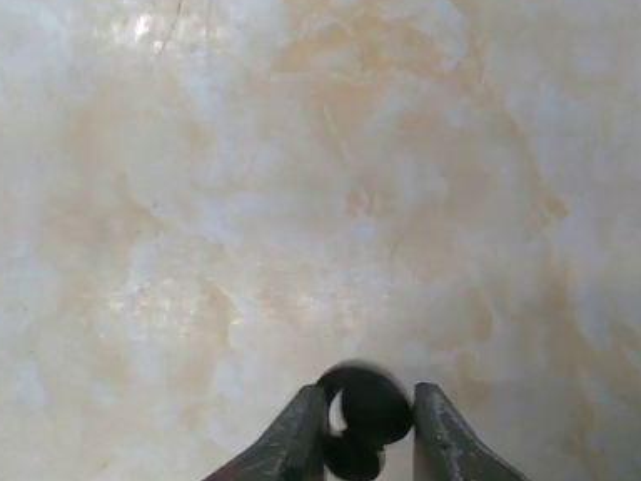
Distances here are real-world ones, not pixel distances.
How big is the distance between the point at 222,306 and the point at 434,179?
67 millimetres

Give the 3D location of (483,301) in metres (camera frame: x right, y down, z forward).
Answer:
(0.044, 0.016, 0.189)

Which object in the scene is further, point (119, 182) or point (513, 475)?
point (119, 182)

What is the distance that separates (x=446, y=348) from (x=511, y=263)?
2.9 cm

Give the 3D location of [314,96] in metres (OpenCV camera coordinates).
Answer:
(-0.001, -0.039, 0.203)

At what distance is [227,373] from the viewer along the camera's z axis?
0.196 meters

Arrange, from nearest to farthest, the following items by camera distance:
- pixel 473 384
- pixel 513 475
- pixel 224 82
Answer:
pixel 513 475 → pixel 473 384 → pixel 224 82

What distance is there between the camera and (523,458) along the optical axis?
0.182 meters

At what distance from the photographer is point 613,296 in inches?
7.26

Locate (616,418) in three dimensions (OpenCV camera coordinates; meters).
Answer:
(0.078, 0.047, 0.180)

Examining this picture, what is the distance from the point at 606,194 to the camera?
0.188 m

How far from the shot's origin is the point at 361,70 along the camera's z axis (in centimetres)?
20.2

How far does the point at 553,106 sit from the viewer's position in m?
0.194

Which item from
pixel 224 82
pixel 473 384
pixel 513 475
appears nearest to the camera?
pixel 513 475

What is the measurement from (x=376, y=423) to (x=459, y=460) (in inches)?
1.87

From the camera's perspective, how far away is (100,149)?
0.209 meters

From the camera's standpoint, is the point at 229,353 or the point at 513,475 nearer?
the point at 513,475

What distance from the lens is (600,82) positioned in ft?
0.632

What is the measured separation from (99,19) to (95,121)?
0.029 m

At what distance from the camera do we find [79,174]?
209 mm

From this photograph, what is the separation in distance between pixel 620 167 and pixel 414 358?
0.246ft

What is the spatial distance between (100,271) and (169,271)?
0.063 feet
